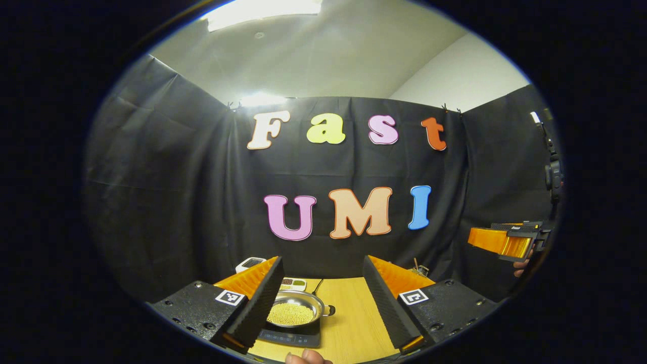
Q1. What's the distance between the stick near (415, 261) and pixel (306, 123)? [cm] Roughly is fine.
A1. 113

Q2. Report the depth value at pixel (365, 218). [cm] Roughly is fine.
A2. 82

Q3. At what distance from the camera does the stick near (415, 261) appear? [cm] Roughly is fine.
A3. 71

